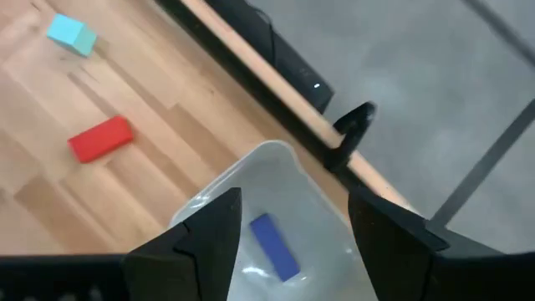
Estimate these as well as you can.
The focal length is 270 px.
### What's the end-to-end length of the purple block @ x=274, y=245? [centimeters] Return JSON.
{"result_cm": 7.8}

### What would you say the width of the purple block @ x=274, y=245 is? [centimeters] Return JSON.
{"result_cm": 2.7}

